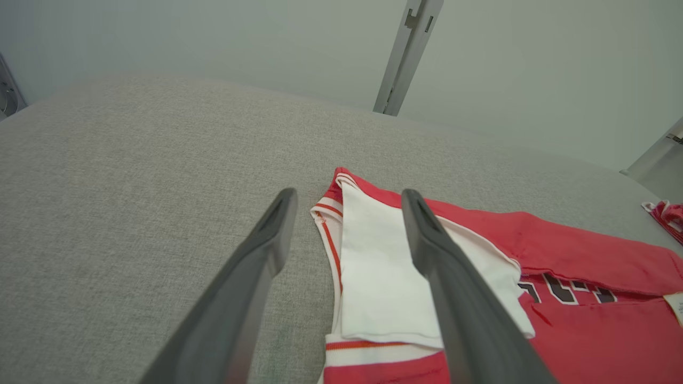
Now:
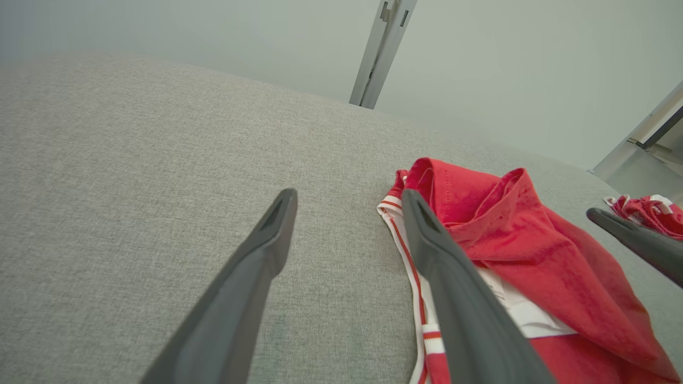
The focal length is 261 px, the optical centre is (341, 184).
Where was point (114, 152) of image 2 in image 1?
[175, 173]
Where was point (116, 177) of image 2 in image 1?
[179, 196]
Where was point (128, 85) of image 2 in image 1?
[178, 106]
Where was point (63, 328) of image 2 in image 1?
[148, 338]
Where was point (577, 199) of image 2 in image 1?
[613, 206]
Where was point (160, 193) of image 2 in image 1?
[219, 210]
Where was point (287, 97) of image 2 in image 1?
[321, 111]
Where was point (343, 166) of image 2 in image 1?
[380, 179]
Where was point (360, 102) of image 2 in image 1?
[384, 110]
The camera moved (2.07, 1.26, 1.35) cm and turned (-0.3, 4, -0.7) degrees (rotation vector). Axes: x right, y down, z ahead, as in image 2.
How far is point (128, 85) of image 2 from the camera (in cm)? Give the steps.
Same point in image 1: (178, 106)
Lens distortion: too large to triangulate
Depth by eye ≈ 28.5 cm
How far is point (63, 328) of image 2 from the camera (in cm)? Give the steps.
Same point in image 1: (148, 338)
Lens distortion: too large to triangulate
Depth by eye ≈ 12.3 cm
